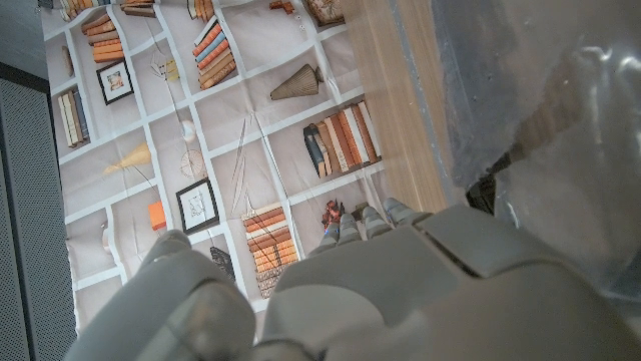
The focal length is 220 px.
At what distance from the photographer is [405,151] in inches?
13.66

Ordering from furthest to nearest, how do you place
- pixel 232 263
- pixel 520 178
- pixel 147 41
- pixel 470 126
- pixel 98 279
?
1. pixel 147 41
2. pixel 98 279
3. pixel 232 263
4. pixel 470 126
5. pixel 520 178

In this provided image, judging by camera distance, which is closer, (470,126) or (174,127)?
(470,126)

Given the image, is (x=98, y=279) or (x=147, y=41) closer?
(x=98, y=279)

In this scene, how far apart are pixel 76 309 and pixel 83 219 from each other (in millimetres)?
214

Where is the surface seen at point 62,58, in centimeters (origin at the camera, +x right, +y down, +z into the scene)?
(-76.0, -35.2, 67.0)

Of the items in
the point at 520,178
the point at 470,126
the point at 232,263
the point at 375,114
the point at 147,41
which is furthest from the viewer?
the point at 147,41

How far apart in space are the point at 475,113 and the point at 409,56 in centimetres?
15.7

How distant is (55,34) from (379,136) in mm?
1009

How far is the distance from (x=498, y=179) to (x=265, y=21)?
2.087 feet

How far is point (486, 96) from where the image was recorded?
0.122m

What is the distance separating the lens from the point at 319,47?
0.548 metres

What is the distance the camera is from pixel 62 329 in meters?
0.568

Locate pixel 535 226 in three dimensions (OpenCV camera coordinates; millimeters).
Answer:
(104, 17, 106)

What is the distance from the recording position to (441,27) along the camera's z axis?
142 mm

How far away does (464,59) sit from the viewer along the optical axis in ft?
0.432

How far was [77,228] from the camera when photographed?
602 millimetres

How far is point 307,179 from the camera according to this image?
0.529 m

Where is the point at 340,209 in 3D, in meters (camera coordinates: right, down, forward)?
(0.056, 0.048, 0.513)

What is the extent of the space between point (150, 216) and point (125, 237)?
0.278 feet

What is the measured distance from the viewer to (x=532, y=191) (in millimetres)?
103

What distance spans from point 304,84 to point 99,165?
59.8cm
